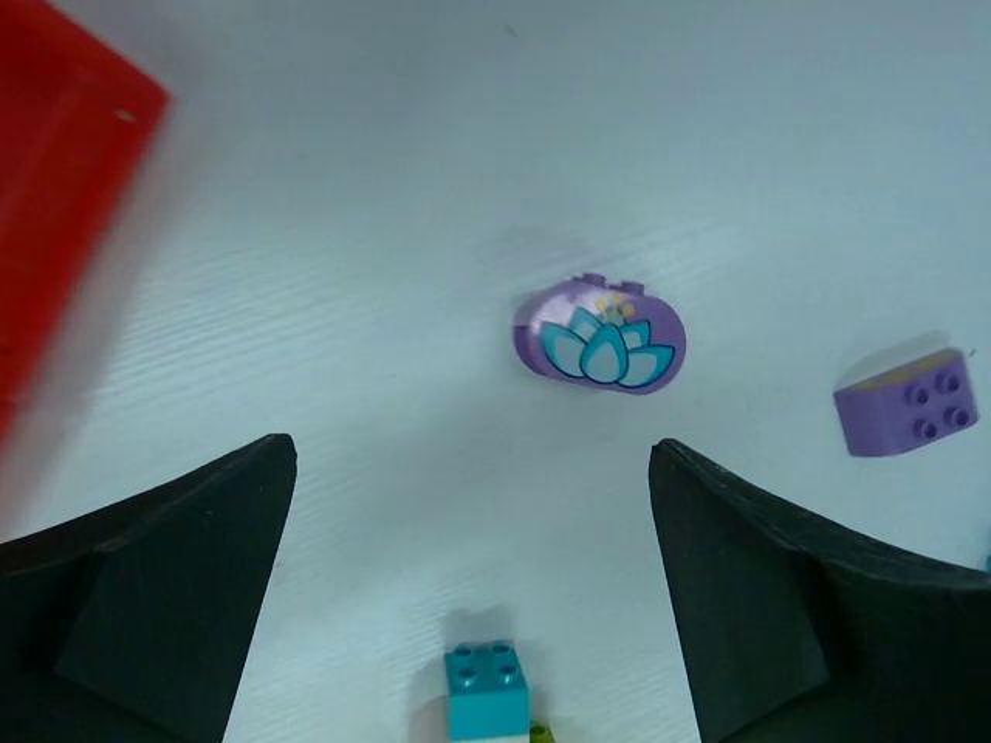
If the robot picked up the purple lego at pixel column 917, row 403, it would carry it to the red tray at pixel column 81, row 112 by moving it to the left in the frame.
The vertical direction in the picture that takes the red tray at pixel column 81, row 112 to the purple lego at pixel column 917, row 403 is down.
